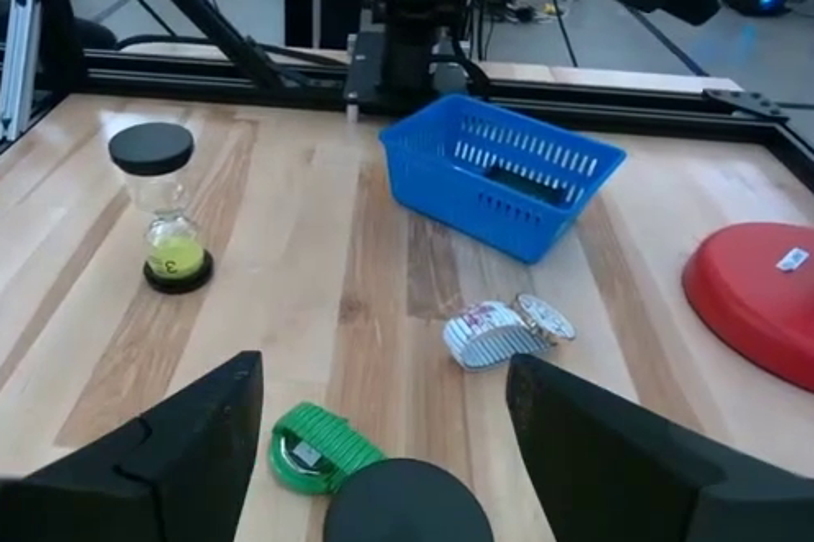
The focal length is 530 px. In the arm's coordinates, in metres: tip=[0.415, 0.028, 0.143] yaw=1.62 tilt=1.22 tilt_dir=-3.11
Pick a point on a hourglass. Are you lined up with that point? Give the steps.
Hourglass: at (151, 148)
Spot straight below the gripper: (368, 511)
Error right in the image ≈ -0.112 m
Error up in the image ≈ 0.204 m
Image right, in the arm's axes = (cos(yaw), sin(yaw)) = (cos(1.62), sin(1.62)) = (-0.049, 0.999)
Image up, in the arm's axes = (-sin(yaw), cos(yaw)) = (-0.999, -0.049)
Move = error right × image right + error up × image up = -0.112 × (-0.049, 0.999) + 0.204 × (-0.999, -0.049) = (-0.198, -0.122) m
Goal = tip + move = (0.415, 0.028) + (-0.198, -0.122) = (0.217, -0.094) m
Length of the move = √((-0.198)² + (-0.122)²) = 0.233 m
Lined up (within 0.02 m)? 0.233 ≥ 0.02, so no
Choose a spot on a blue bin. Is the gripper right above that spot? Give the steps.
Blue bin: at (461, 140)
Spot straight below the gripper: (368, 511)
Error right in the image ≈ 0.102 m
Error up in the image ≈ 0.364 m
Image right, in the arm's axes = (cos(yaw), sin(yaw)) = (cos(1.62), sin(1.62)) = (-0.049, 0.999)
Image up, in the arm's axes = (-sin(yaw), cos(yaw)) = (-0.999, -0.049)
Move = error right × image right + error up × image up = 0.102 × (-0.049, 0.999) + 0.364 × (-0.999, -0.049) = (-0.369, 0.084) m
Goal = tip + move = (0.415, 0.028) + (-0.369, 0.084) = (0.046, 0.112) m
Length of the move = √((-0.369)² + 0.084²) = 0.378 m
Lined up (within 0.02 m)? 0.378 ≥ 0.02, so no
